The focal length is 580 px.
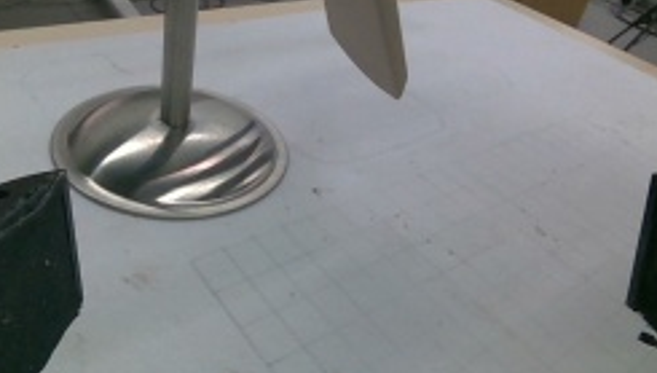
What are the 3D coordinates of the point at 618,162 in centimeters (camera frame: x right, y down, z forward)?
(23.7, -2.1, 49.0)

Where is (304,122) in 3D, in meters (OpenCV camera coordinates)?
(-0.019, -0.049, 0.433)

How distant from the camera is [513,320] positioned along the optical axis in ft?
1.02

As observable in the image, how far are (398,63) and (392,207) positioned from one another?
7.08 inches

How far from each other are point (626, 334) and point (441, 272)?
10.1cm

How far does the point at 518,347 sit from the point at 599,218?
0.518 feet

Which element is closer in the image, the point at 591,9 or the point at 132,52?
the point at 132,52

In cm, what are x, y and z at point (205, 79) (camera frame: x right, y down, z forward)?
(-9.9, -8.6, 45.6)

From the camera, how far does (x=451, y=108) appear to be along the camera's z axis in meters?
0.50

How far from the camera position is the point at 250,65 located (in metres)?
0.49

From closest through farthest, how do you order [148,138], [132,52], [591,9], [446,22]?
1. [148,138]
2. [132,52]
3. [446,22]
4. [591,9]

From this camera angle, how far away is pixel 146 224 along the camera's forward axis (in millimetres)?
308

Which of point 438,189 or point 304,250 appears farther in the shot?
point 438,189

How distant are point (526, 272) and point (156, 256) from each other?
209 mm

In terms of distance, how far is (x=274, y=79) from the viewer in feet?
1.58

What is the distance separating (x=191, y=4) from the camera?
316 millimetres

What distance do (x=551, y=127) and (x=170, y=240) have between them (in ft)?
1.18

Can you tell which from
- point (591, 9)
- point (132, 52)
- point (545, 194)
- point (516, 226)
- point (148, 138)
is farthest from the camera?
point (591, 9)

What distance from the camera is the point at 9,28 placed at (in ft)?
5.72

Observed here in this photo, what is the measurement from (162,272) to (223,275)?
3.0 cm

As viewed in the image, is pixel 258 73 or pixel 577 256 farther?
pixel 258 73

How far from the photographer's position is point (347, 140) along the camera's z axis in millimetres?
424

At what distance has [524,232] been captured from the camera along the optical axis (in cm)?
37.9
